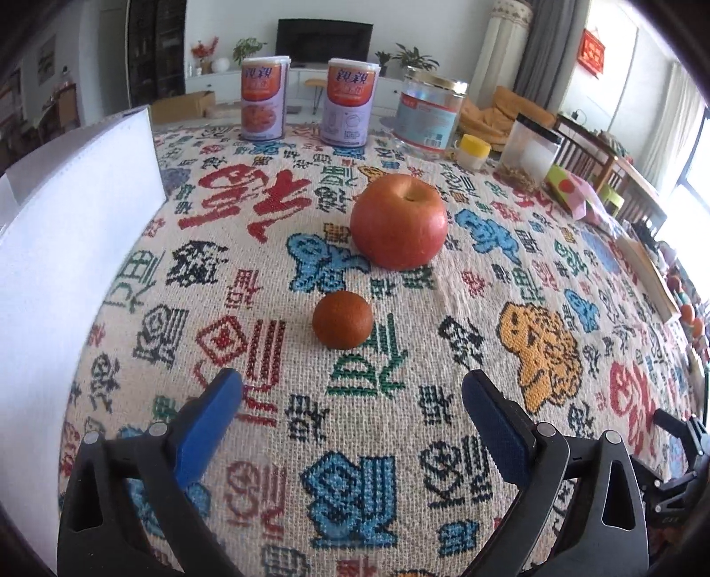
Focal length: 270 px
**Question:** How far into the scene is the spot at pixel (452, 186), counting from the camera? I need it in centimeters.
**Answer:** 30.5

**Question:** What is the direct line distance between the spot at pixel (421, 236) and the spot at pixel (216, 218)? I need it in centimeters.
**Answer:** 16.6

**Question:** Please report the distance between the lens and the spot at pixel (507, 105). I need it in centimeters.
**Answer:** 160.3

